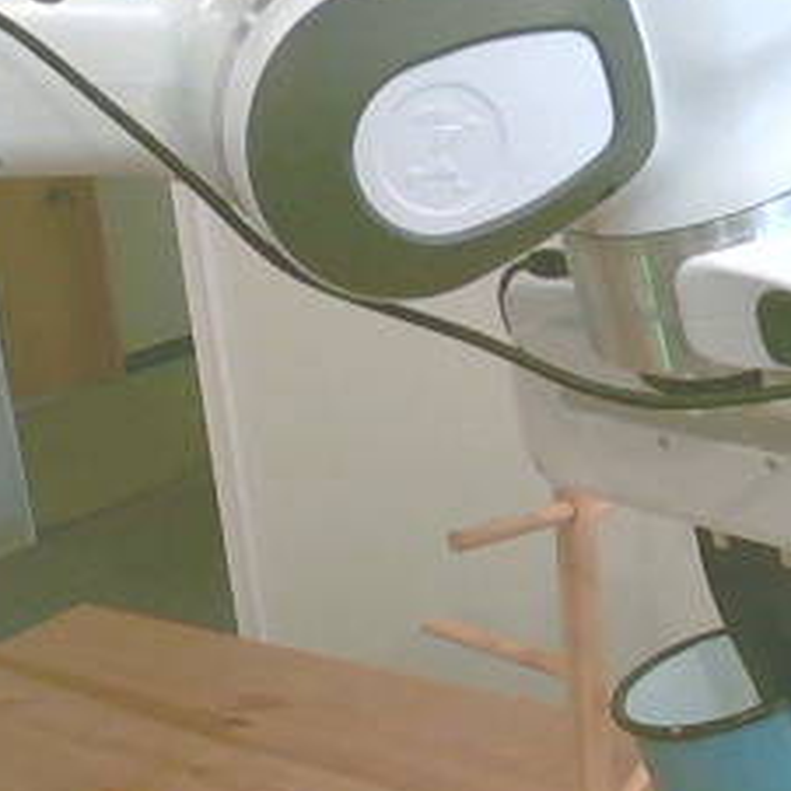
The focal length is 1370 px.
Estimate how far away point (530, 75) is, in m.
0.346
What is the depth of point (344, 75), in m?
0.342
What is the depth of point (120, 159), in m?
0.462
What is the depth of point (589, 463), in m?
0.511
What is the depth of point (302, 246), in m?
0.368
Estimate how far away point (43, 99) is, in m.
0.443
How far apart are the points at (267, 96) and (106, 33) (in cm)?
11.5
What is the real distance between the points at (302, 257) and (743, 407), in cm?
16.0
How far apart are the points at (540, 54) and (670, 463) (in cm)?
18.0
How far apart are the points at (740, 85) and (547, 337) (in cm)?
13.6
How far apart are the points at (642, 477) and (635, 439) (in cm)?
1.6
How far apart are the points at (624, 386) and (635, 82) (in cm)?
14.3
